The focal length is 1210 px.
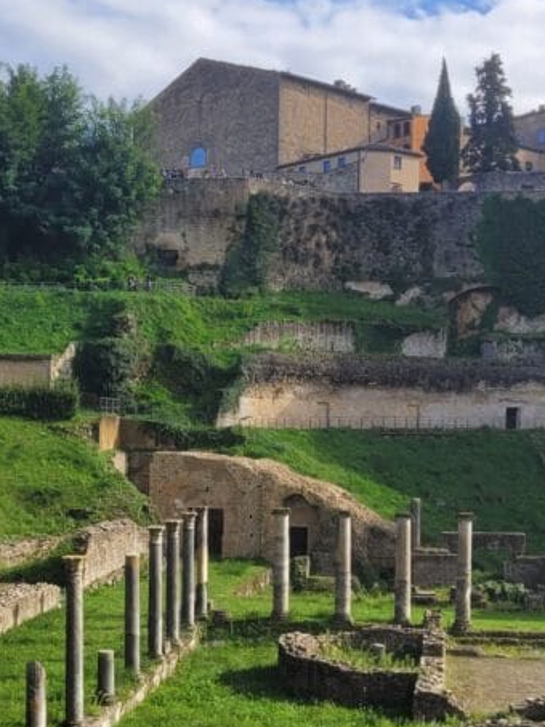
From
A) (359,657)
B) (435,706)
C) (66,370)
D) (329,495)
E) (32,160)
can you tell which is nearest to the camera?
(435,706)

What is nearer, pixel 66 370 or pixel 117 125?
pixel 66 370

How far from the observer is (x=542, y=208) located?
2699 inches

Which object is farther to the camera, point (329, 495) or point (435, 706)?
point (329, 495)

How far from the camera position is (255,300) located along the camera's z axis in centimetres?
6267

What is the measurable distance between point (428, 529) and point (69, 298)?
20815 mm

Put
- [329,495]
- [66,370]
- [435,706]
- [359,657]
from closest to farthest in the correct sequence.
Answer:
[435,706], [359,657], [329,495], [66,370]

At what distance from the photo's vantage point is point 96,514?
34.9 metres

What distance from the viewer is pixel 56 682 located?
65.2 ft

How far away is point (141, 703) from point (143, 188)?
143 ft

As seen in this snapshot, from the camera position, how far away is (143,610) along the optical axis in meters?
28.1

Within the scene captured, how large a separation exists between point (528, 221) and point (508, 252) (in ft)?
6.67

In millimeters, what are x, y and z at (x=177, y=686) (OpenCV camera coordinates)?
(-1765, 5949, 21847)

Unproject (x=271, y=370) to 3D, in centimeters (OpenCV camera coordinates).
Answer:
(-3, 35, 5299)

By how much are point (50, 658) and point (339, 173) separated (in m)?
57.0

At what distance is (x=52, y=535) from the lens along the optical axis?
1275 inches

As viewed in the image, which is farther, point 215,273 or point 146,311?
point 215,273

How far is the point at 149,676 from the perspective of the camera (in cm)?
2150

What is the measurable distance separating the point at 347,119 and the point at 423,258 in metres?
16.0

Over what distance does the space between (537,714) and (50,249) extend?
45.7 meters

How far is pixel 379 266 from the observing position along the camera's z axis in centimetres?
7031

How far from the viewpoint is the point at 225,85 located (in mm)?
79538

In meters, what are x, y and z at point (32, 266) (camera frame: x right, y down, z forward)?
(-11.44, -4.55, 58.83)
